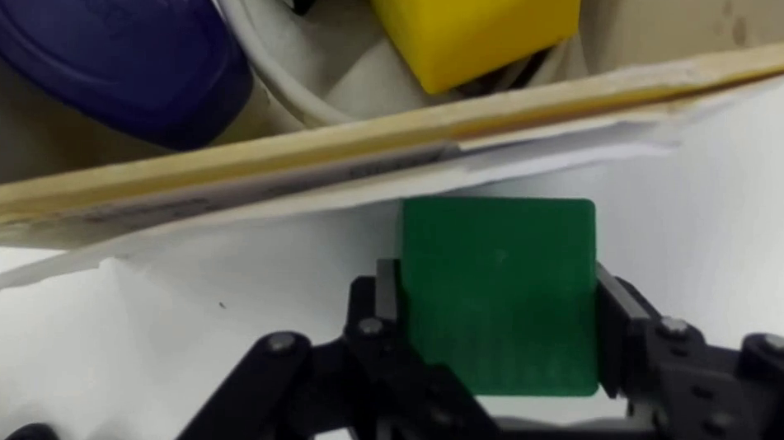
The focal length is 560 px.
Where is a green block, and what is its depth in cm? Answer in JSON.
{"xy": [499, 234], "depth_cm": 15.0}
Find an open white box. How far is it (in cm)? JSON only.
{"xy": [383, 134], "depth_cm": 9.4}
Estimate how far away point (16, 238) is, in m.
0.120
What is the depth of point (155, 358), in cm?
18.8
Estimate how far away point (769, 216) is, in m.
0.192
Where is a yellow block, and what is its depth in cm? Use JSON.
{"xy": [482, 4], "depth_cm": 14.8}
